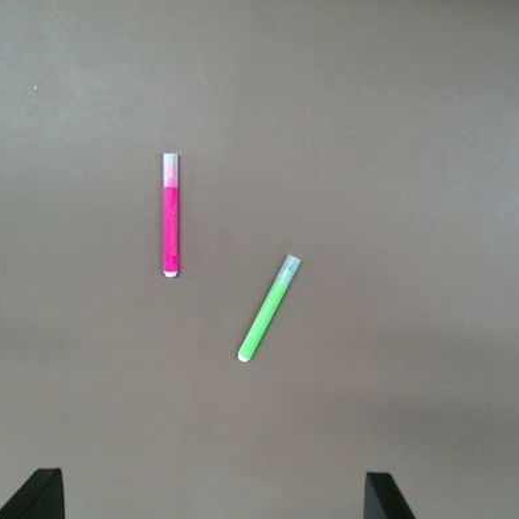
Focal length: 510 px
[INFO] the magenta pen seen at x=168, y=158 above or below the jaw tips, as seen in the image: above
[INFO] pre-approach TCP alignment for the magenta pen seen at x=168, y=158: left 7.5 cm, up 16.3 cm
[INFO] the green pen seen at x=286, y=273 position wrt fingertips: right 5.1 cm, up 4.1 cm, forward 40.5 cm
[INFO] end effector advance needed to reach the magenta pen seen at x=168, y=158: 39.9 cm
